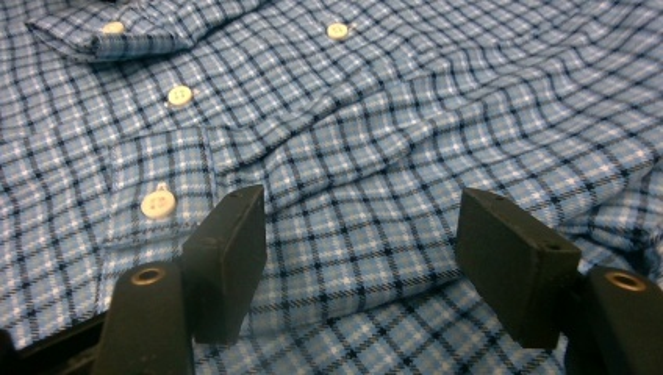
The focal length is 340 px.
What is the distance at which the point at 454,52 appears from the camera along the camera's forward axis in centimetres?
15.0

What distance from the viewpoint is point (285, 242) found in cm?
11.2

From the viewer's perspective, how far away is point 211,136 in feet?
0.42

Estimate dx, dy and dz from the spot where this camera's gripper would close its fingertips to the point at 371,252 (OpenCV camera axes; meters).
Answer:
(0.004, 0.014, -0.006)

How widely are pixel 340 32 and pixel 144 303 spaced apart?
5.93 inches

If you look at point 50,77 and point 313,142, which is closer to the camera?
point 313,142

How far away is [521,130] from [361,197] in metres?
0.07

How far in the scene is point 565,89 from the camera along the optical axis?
13.3 centimetres

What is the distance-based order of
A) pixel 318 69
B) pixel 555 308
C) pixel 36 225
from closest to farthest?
pixel 555 308 < pixel 36 225 < pixel 318 69

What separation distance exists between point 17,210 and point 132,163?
47mm

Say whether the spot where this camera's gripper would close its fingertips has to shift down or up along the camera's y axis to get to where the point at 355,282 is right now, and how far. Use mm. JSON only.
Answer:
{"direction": "down", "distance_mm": 21}

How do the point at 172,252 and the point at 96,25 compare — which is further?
the point at 96,25

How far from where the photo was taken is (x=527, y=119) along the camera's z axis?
13.0 cm

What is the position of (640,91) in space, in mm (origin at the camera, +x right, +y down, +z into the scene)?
(110, -34, 120)

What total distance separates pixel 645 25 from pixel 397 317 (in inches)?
5.93

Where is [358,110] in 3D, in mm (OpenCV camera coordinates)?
(11, -30, 131)

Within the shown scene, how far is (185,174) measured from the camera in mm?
118

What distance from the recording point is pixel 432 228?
4.41 inches

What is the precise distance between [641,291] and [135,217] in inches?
4.97

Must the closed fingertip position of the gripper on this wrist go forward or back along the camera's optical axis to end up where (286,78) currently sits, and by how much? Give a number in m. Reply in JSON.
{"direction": "forward", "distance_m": 0.039}

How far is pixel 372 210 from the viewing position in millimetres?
117

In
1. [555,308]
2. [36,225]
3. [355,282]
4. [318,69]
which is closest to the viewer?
[555,308]

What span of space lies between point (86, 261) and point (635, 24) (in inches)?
8.91

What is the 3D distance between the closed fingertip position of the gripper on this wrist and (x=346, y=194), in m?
0.009

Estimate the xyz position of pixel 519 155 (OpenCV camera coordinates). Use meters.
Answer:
(0.068, -0.011, 0.122)

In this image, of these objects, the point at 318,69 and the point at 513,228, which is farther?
the point at 318,69

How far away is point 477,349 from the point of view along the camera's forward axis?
3.57 inches
